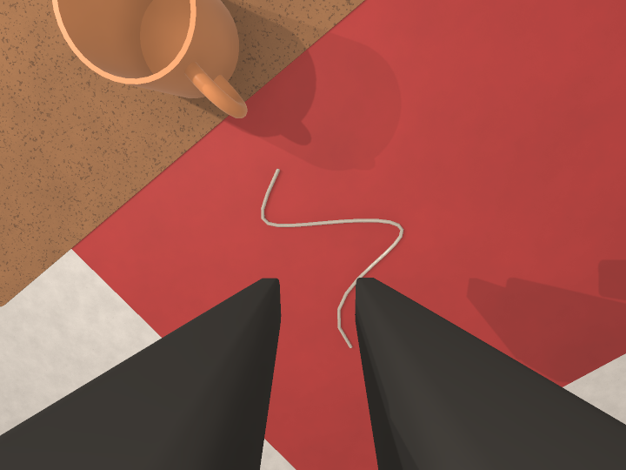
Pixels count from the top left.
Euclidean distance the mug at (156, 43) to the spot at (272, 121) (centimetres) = 11
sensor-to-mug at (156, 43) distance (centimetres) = 27
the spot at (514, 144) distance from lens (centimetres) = 28
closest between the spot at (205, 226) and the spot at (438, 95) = spot at (438, 95)
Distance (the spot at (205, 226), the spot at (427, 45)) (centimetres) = 24
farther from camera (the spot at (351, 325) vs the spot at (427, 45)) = spot at (351, 325)
